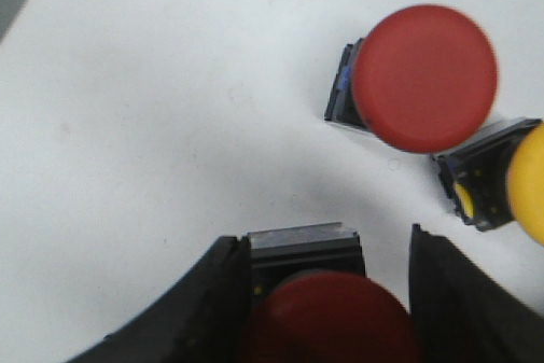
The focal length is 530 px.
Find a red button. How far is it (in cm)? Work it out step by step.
Position in the image: (424, 80)
Endpoints: (424, 5), (424, 152)
Size in the image = 152 - 5 = 147 px
Real size: about 3.7 cm
Distance = focal length * real size / size in the image = 530 * 3.7 / 147 = 13.3 cm
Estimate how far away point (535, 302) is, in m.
0.220
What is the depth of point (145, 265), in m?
0.205
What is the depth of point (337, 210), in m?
0.211
